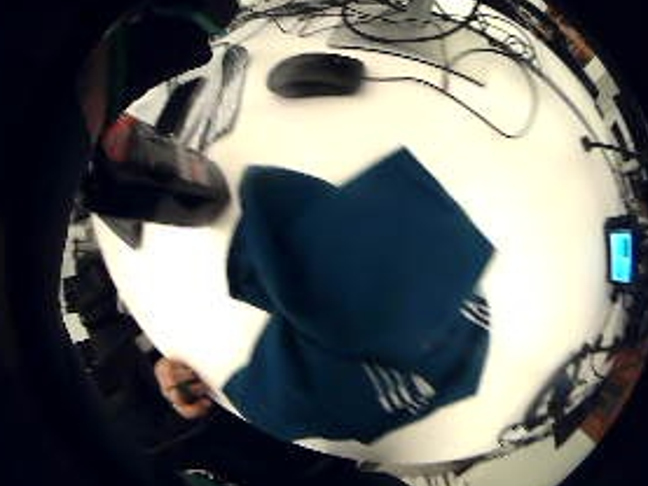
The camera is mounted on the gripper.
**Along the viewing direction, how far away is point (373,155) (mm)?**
146

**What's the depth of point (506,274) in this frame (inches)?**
4.4

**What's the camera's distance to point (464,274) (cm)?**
11.3

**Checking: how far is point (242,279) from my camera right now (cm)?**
16.0

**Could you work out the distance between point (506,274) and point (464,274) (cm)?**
6.3

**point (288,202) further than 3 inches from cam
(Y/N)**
Y

